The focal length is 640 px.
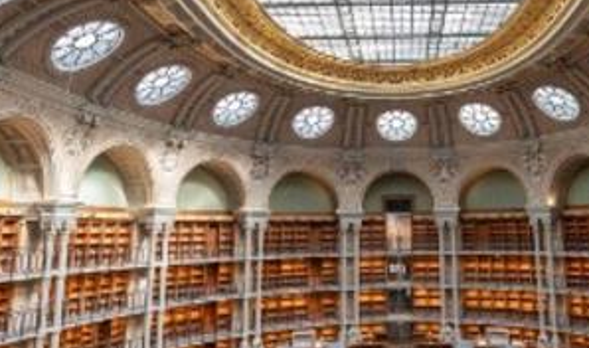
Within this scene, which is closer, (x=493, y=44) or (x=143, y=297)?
(x=493, y=44)

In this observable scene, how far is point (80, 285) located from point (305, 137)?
33.4 feet

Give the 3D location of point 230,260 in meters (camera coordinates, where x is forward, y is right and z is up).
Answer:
(26.06, -2.36, -3.29)

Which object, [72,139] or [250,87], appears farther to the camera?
[250,87]

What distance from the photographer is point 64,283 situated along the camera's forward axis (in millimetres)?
19961

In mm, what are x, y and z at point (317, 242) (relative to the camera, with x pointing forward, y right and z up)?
(28448, 1115, -2925)

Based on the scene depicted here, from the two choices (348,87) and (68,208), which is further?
(348,87)

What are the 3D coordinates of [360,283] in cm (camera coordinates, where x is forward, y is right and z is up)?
(2817, 299, -472)

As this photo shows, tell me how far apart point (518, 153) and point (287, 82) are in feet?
33.8

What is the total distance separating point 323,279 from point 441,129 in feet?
27.6

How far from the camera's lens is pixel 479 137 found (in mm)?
25887

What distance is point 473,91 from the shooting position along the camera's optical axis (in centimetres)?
2264

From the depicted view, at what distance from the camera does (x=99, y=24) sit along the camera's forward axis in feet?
54.9

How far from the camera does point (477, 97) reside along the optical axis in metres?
23.7

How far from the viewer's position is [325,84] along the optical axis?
73.0ft

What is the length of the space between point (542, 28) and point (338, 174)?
12376 mm

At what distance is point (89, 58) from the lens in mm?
17991

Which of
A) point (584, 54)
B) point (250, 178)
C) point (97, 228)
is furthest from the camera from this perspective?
point (250, 178)

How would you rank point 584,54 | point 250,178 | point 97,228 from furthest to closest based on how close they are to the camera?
point 250,178 > point 97,228 > point 584,54

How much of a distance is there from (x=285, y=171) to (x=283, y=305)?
18.7ft

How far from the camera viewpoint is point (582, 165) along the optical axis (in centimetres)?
2466

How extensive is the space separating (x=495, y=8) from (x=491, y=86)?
3939 millimetres

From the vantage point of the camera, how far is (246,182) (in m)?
26.1
